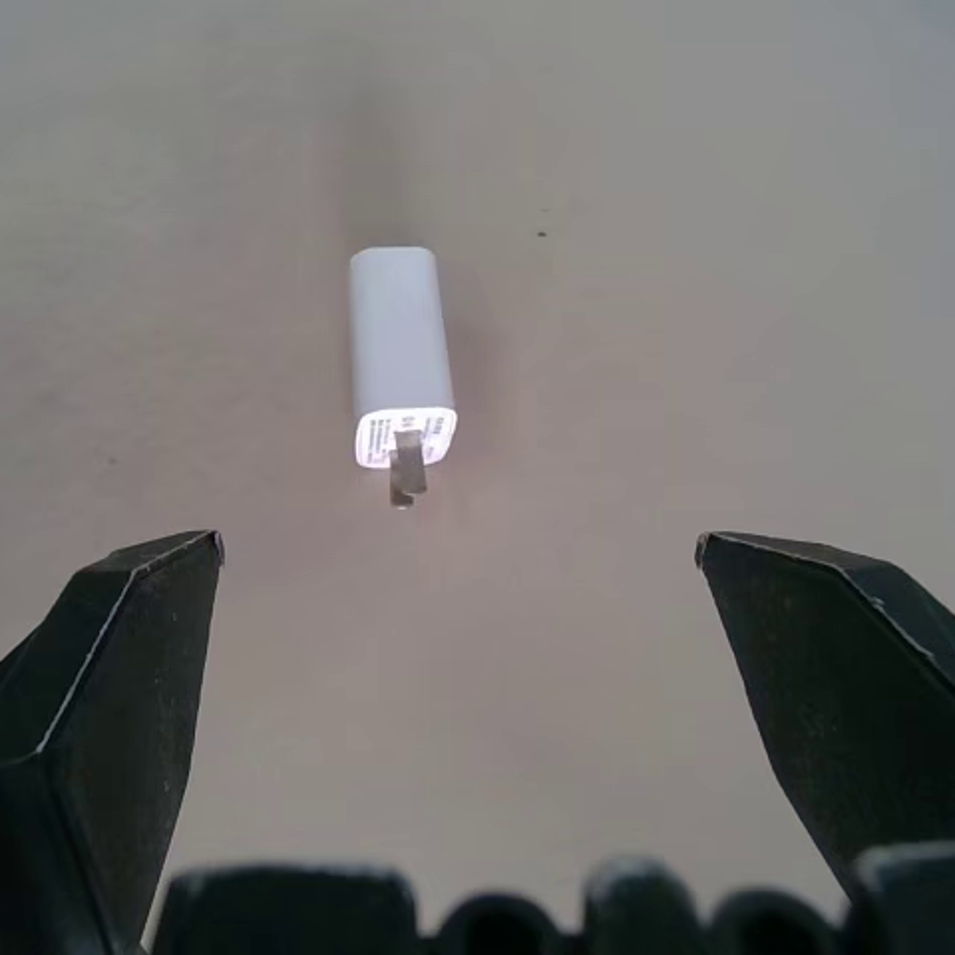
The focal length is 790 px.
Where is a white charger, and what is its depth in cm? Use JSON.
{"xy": [402, 388], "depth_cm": 19.5}
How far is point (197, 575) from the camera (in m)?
0.096
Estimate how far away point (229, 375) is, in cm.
22.8
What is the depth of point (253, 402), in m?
0.225
